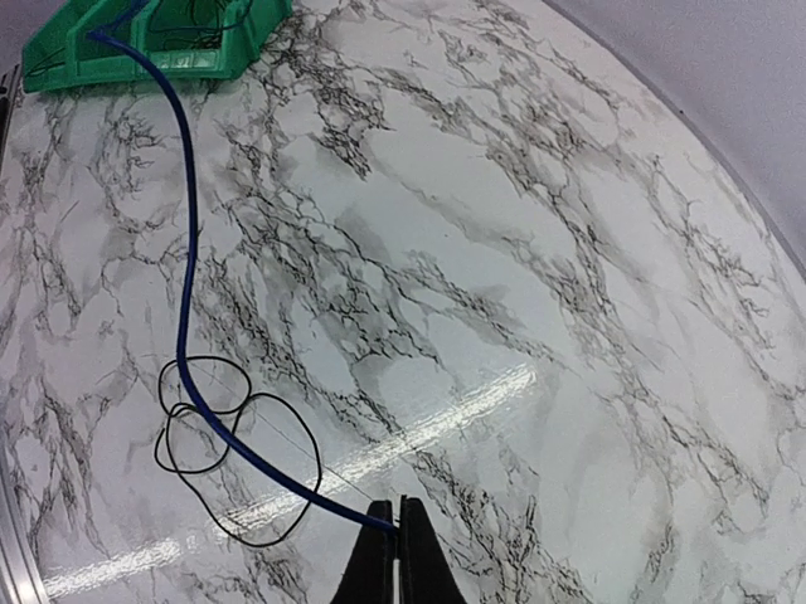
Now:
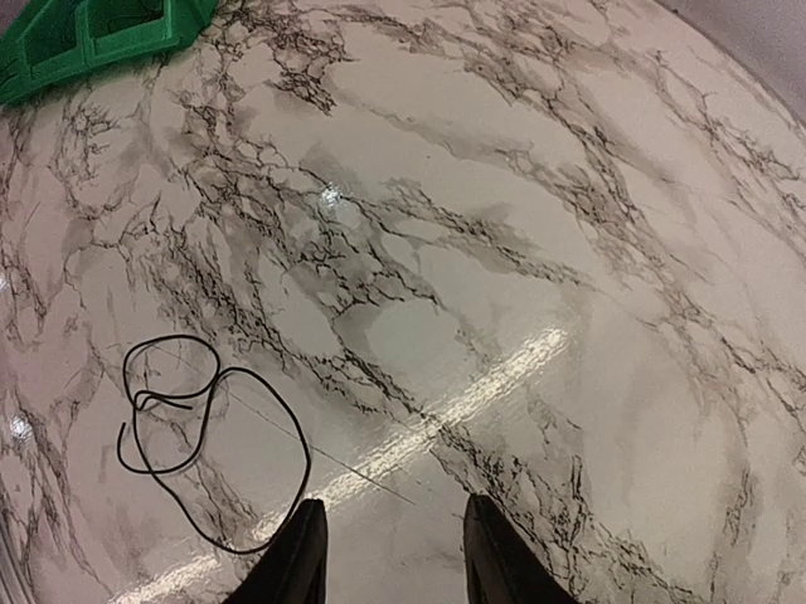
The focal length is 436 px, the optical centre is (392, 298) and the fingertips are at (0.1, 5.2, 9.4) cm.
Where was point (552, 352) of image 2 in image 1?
[523, 413]
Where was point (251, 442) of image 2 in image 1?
[272, 456]
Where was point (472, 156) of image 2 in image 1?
[482, 240]
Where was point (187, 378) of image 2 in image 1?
[219, 395]
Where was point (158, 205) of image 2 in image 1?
[200, 234]
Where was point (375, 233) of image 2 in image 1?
[394, 296]
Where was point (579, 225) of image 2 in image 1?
[561, 312]
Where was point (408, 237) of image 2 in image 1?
[421, 304]
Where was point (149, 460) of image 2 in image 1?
[176, 460]
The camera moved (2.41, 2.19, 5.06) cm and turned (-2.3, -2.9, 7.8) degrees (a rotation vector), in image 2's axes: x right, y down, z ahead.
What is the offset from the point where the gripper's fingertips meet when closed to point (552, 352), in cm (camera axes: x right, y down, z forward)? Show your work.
In image 1: (523, 413)
Lens distortion: too large to triangulate
Estimated depth ≈ 20.4 cm
Right of the camera ≈ 7.9 cm
Down from the camera ≈ 2.7 cm
From the fingertips = (right, down, depth) − fingertips = (7.9, 2.7, 20.4) − (0.1, 5.2, 9.4) = (7.8, -2.5, 11.0) cm
Would closing now pinch that exact spot? no
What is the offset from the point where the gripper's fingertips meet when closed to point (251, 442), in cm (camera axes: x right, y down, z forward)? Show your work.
In image 1: (272, 456)
Lens distortion: small
With the camera's turn undone = (272, 456) rotated by (2.3, 2.9, -7.8) degrees = (318, 448)
Shift in x = 318 − 251 = 67 px
Pixels from centre = 318 − 392 = -74 px
Depth = (focal length × move right − pixels from centre × move ahead) / shift = (436 × 2.41 − (-74) × 5.06) / 67 = (1050.76 − (-374.44)) / 67 = 1425.2 / 67 = 21.3 cm
Right of the camera ≈ -7.4 cm
Down from the camera ≈ 7.5 cm
From the fingertips = (right, down, depth) − fingertips = (-7.4, 7.5, 21.3) − (0.1, 5.2, 9.4) = (-7.5, 2.3, 11.9) cm
Would closing now pinch that exact spot? no
